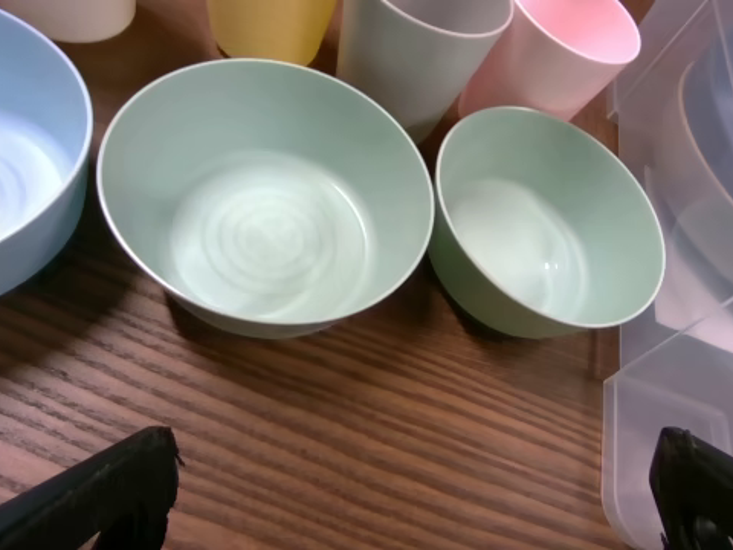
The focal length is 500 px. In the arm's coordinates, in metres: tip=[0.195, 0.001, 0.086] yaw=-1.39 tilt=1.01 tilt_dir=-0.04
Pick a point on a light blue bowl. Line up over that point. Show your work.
Light blue bowl: pixel (11, 119)
Where the gripper would land: (323, 499)
Error right in the image ≈ -0.142 m
Error up in the image ≈ 0.136 m
Image right, in the arm's axes = (cos(yaw), sin(yaw)) = (cos(-1.39), sin(-1.39)) = (0.180, -0.984)
Image up, in the arm's axes = (-sin(yaw), cos(yaw)) = (0.984, 0.180)
Move = error right × image right + error up × image up = -0.142 × (0.180, -0.984) + 0.136 × (0.984, 0.180) = (0.108, 0.164) m
New position = tip + move = (0.195, 0.001) + (0.108, 0.164) = (0.303, 0.165) m
Length of the move = √(0.108² + 0.164²) = 0.196 m
Lined up already (within 0.02 m)? 0.196 ≥ 0.02, so no
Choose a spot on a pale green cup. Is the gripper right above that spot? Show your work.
Pale green cup: pixel (547, 245)
Where the gripper would land: (323, 499)
Error right in the image ≈ 0.110 m
Error up in the image ≈ 0.132 m
Image right, in the arm's axes = (cos(yaw), sin(yaw)) = (cos(-1.39), sin(-1.39)) = (0.180, -0.984)
Image up, in the arm's axes = (-sin(yaw), cos(yaw)) = (0.984, 0.180)
Move = error right × image right + error up × image up = 0.110 × (0.180, -0.984) + 0.132 × (0.984, 0.180) = (0.150, -0.084) m
New position = tip + move = (0.195, 0.001) + (0.150, -0.084) = (0.345, -0.083) m
Length of the move = √(0.150² + (-0.084)²) = 0.172 m
Lined up (within 0.02 m)? 0.172 ≥ 0.02, so no
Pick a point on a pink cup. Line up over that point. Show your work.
Pink cup: pixel (550, 71)
Where the gripper would land: (323, 499)
Error right in the image ≈ 0.080 m
Error up in the image ≈ 0.188 m
Image right, in the arm's axes = (cos(yaw), sin(yaw)) = (cos(-1.39), sin(-1.39)) = (0.180, -0.984)
Image up, in the arm's axes = (-sin(yaw), cos(yaw)) = (0.984, 0.180)
Move = error right × image right + error up × image up = 0.080 × (0.180, -0.984) + 0.188 × (0.984, 0.180) = (0.199, -0.045) m
New position = tip + move = (0.195, 0.001) + (0.199, -0.045) = (0.394, -0.044) m
Length of the move = √(0.199² + (-0.045)²) = 0.204 m
Lined up already (within 0.02 m)? 0.204 ≥ 0.02, so no
